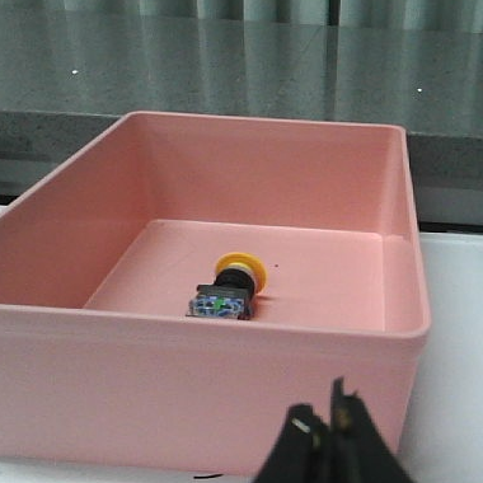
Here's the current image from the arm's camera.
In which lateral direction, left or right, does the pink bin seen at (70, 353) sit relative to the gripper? left
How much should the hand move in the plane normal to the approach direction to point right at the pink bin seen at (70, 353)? left 4.5 inches / down 2.4 inches
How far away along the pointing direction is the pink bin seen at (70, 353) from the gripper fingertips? 6.1 inches
